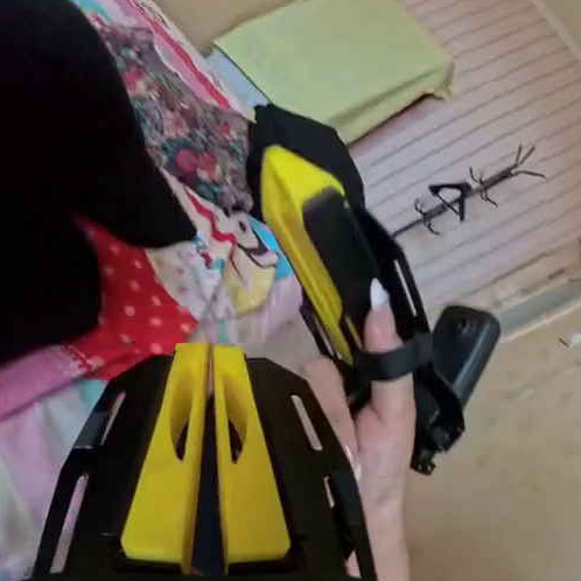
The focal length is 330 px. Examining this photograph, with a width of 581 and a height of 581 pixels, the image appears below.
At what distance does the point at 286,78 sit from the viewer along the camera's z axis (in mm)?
1760

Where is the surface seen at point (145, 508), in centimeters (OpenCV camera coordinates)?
(-3.0, 4.6, 5.5)

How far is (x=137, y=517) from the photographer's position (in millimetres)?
53

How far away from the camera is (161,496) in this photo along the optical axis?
59 mm

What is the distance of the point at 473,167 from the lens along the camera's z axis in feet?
6.809

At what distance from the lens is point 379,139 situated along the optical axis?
2128 millimetres

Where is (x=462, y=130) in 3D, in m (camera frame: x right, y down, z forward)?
(1.202, -1.111, 2.035)

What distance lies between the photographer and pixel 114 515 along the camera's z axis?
0.052 m

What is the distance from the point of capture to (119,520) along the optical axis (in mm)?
51

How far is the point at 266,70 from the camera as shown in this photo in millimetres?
1750

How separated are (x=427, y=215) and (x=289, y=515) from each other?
2.277 meters

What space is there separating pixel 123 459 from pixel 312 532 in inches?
1.90

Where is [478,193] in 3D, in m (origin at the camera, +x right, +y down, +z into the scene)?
(1.262, -0.674, 2.036)

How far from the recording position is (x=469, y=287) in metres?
2.211
